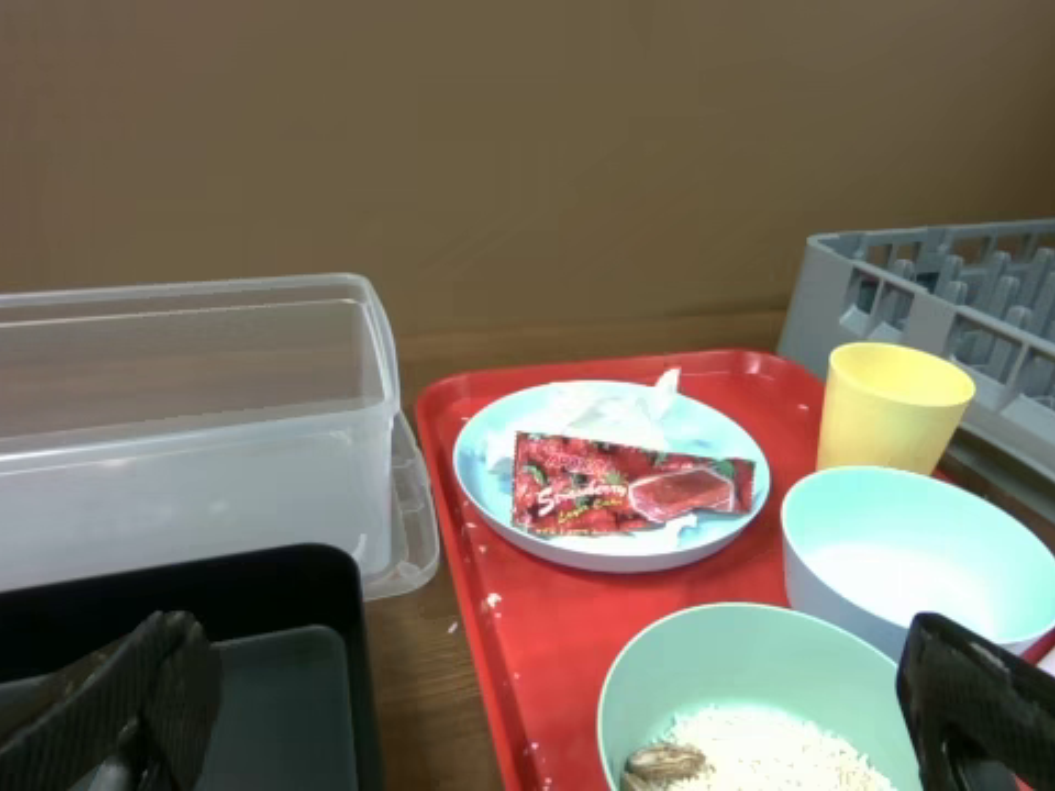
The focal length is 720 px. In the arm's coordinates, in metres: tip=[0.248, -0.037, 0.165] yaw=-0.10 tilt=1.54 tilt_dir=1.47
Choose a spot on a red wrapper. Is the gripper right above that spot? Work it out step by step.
Red wrapper: at (594, 486)
Going straight down, the gripper lands: below the picture
Gap right in the picture ≈ 0.024 m
Gap up in the picture ≈ 0.247 m
Picture right, in the arm's axes = (cos(yaw), sin(yaw)) = (cos(-0.10), sin(-0.10)) = (0.995, -0.100)
Picture up, in the arm's axes = (-sin(yaw), cos(yaw)) = (0.100, 0.995)
Move = gap right × picture right + gap up × picture up = 0.024 × (0.995, -0.100) + 0.247 × (0.100, 0.995) = (0.049, 0.243) m
New position = tip + move = (0.248, -0.037) + (0.049, 0.243) = (0.297, 0.206) m
Distance to move = √(0.049² + 0.243²) = 0.248 m
Lined up (within 0.02 m)? 0.248 ≥ 0.02, so no
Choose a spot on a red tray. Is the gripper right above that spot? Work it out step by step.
Red tray: at (554, 616)
Going straight down, the gripper lands: below the picture
Gap right in the picture ≈ 0.005 m
Gap up in the picture ≈ 0.179 m
Picture right, in the arm's axes = (cos(yaw), sin(yaw)) = (cos(-0.10), sin(-0.10)) = (0.995, -0.100)
Picture up, in the arm's axes = (-sin(yaw), cos(yaw)) = (0.100, 0.995)
Move = gap right × picture right + gap up × picture up = 0.005 × (0.995, -0.100) + 0.179 × (0.100, 0.995) = (0.023, 0.178) m
New position = tip + move = (0.248, -0.037) + (0.023, 0.178) = (0.271, 0.141) m
Distance to move = √(0.023² + 0.178²) = 0.179 m
Lined up (within 0.02 m)? 0.179 ≥ 0.02, so no
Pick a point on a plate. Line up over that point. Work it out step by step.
Plate: at (702, 431)
Going straight down, the gripper lands: below the picture
Gap right in the picture ≈ 0.099 m
Gap up in the picture ≈ 0.336 m
Picture right, in the arm's axes = (cos(yaw), sin(yaw)) = (cos(-0.10), sin(-0.10)) = (0.995, -0.100)
Picture up, in the arm's axes = (-sin(yaw), cos(yaw)) = (0.100, 0.995)
Move = gap right × picture right + gap up × picture up = 0.099 × (0.995, -0.100) + 0.336 × (0.100, 0.995) = (0.132, 0.324) m
New position = tip + move = (0.248, -0.037) + (0.132, 0.324) = (0.380, 0.287) m
Distance to move = √(0.132² + 0.324²) = 0.350 m
Lined up before the move (within 0.02 m)? 0.350 ≥ 0.02, so no
